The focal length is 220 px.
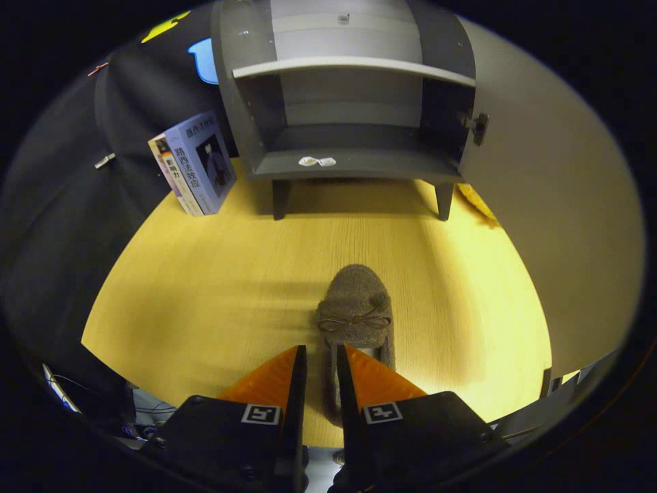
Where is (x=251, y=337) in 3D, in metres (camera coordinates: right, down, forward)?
(-0.101, 0.137, 0.260)

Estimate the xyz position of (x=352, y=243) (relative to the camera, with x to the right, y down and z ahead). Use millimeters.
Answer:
(40, -6, 363)

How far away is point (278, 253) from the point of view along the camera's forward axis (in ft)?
1.184

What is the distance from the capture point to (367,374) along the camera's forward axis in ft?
0.320

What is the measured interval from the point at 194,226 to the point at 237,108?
1.032ft

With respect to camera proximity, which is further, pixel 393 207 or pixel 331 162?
pixel 393 207

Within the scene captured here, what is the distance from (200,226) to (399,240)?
404mm

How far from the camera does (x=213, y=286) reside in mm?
323

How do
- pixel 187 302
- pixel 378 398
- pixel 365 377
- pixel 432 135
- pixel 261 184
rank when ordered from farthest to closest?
pixel 261 184 > pixel 432 135 > pixel 187 302 > pixel 365 377 > pixel 378 398

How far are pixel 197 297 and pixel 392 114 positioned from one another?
631 mm

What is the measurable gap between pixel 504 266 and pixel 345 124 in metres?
0.504

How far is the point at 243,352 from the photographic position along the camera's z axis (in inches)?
9.64

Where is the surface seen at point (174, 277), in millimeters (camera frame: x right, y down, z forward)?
(-283, 63, 339)

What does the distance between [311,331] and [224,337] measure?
0.124 meters

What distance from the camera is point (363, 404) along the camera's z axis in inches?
2.77

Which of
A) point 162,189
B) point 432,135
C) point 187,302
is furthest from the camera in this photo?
point 162,189

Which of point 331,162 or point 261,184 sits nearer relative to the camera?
point 331,162

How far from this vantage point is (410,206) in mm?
423

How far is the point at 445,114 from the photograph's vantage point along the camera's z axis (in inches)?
12.24

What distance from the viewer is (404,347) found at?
0.238m

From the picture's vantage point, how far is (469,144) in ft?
0.804

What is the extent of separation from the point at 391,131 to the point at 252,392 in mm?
557
